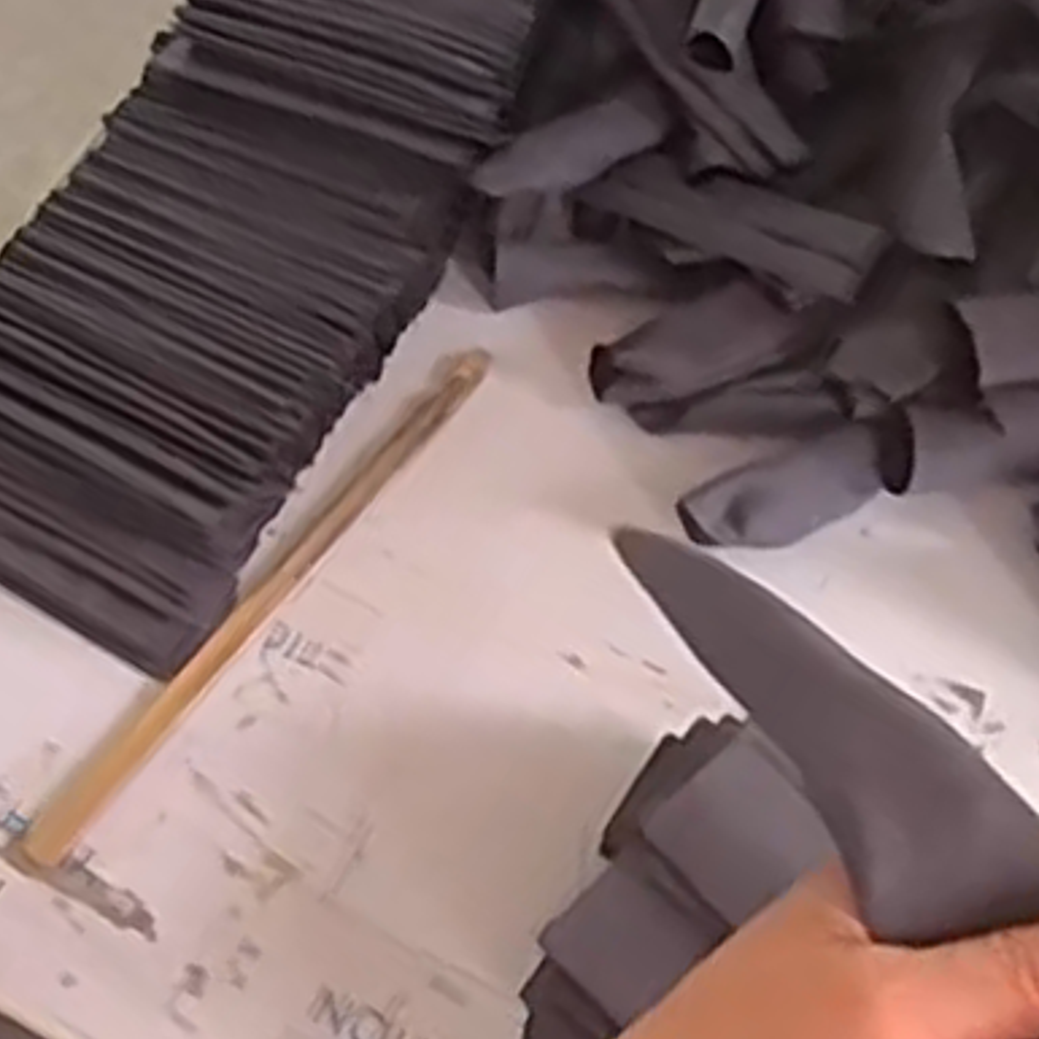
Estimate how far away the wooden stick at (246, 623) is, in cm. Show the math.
Edges: (476, 350), (23, 869)
Physical span ≈ 26.5 cm
Apparent span = √((476 - 23)² + (869 - 350)²) = 689 px
Focal length ≈ 1610 px
Depth = focal length · physical span / apparent span = 1610 · 26.5 / 689 = 61.9 cm
